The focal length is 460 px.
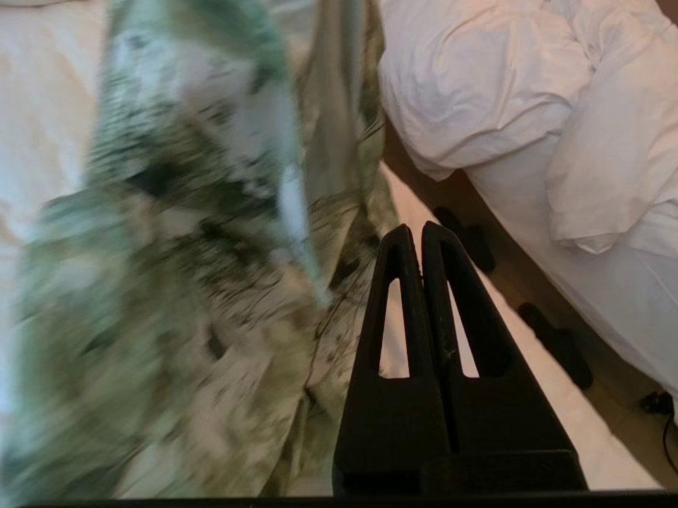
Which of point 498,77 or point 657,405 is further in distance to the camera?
point 657,405

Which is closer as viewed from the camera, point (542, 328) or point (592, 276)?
point (592, 276)

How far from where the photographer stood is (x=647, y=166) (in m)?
0.748

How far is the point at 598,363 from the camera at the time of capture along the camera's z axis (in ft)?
3.945

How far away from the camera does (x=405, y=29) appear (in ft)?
2.882

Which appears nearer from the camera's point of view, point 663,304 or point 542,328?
point 663,304

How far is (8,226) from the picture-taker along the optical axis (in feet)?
1.507

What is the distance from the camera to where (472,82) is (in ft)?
2.606

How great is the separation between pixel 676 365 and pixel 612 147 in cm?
44.5

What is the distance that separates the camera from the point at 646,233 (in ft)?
2.533

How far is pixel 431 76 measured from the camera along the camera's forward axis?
805mm

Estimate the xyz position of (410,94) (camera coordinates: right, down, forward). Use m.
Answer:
(0.135, -0.299, 0.839)

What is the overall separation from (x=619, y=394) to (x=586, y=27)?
0.934 meters

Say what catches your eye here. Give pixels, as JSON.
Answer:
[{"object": "hanging shirt", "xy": [193, 247]}]

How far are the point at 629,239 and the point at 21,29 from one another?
1.024 m

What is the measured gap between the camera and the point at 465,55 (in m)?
0.792

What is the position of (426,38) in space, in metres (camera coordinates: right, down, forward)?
(0.163, -0.399, 0.824)

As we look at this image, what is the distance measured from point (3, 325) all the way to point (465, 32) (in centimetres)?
78.9
